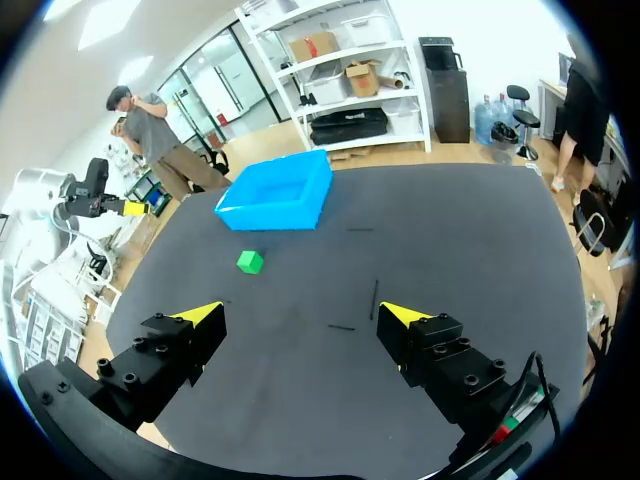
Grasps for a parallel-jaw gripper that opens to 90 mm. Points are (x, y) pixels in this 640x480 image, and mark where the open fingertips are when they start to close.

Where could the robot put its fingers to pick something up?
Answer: [[242, 281], [259, 249]]

